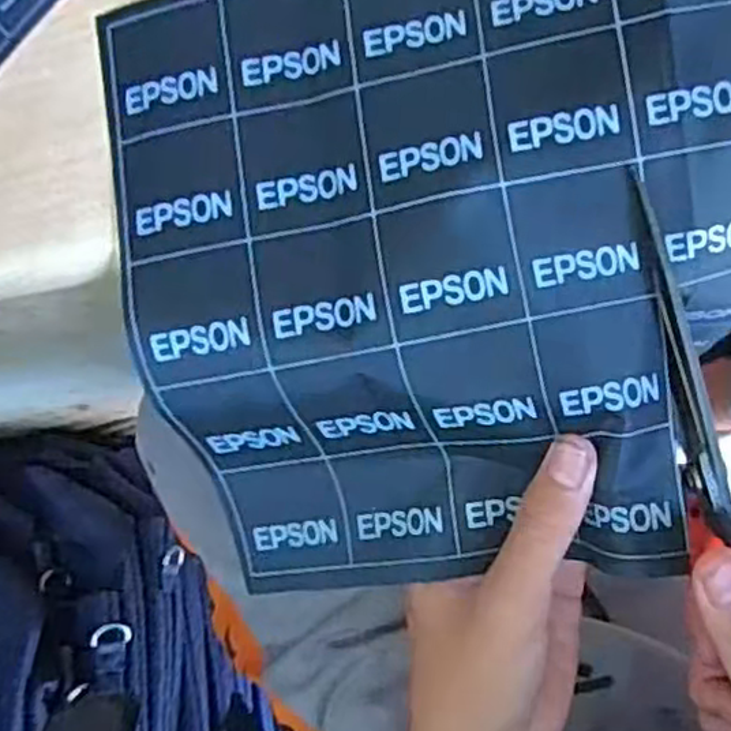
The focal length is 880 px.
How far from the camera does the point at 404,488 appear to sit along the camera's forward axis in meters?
0.294

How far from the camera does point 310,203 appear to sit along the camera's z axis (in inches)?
10.94

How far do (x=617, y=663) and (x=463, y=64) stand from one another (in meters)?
0.312

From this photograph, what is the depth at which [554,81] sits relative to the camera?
0.251m

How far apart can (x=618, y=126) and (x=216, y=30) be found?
13.3 centimetres

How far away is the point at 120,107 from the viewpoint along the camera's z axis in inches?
11.99

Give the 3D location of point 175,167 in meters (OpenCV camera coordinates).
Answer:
(-0.056, -0.062, 0.295)

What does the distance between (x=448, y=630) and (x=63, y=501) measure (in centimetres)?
58.8

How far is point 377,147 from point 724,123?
4.04 inches

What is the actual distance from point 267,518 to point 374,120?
141 millimetres

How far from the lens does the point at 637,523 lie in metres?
0.257

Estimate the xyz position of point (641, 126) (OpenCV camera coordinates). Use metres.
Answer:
(0.080, -0.069, 0.243)

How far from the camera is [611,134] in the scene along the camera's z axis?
0.246 metres

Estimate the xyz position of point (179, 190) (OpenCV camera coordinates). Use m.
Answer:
(-0.054, -0.054, 0.293)

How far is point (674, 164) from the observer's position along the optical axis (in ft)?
0.794

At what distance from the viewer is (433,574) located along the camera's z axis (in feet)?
0.959

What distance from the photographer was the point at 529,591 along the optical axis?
0.263 meters

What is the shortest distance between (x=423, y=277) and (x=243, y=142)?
2.87 inches
